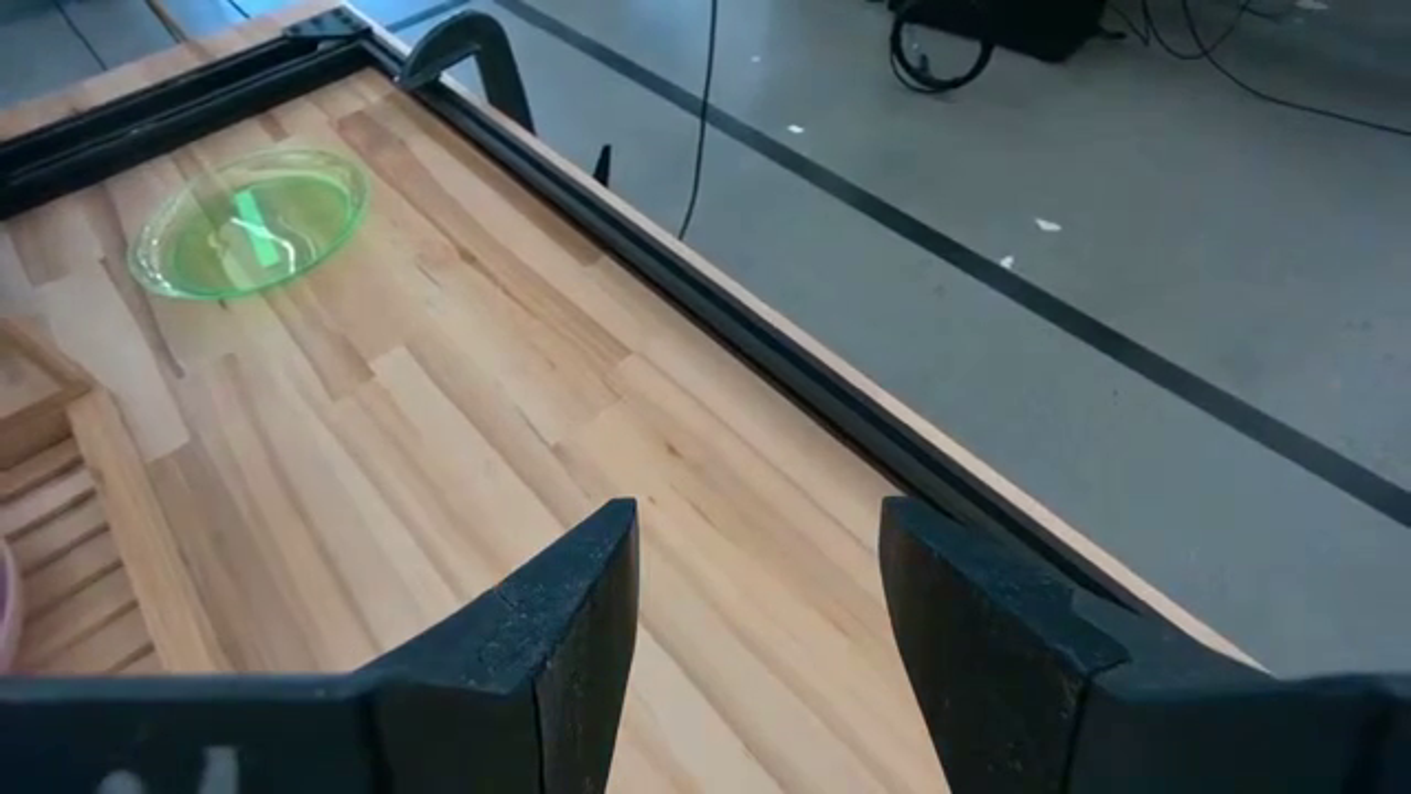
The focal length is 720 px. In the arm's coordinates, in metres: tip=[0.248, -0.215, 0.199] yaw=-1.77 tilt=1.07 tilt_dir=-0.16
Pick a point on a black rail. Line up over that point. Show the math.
Black rail: at (717, 309)
Going straight down, the gripper lands: below the picture
Error right in the picture: about -0.015 m
Error up in the picture: about 0.248 m
Picture right, in the arm's axes = (cos(yaw), sin(yaw)) = (cos(-1.77), sin(-1.77)) = (-0.198, -0.980)
Picture up, in the arm's axes = (-sin(yaw), cos(yaw)) = (0.980, -0.198)
Move = error right * picture right + error up * picture up = -0.015 * (-0.198, -0.980) + 0.248 * (0.980, -0.198) = (0.246, -0.034) m
New position = tip + move = (0.248, -0.215) + (0.246, -0.034) = (0.494, -0.249) m
Distance to move = sqrt(0.246^2 + (-0.034)^2) = 0.248 m
Lined up already (within 0.02 m)? 0.248 >= 0.02, so no
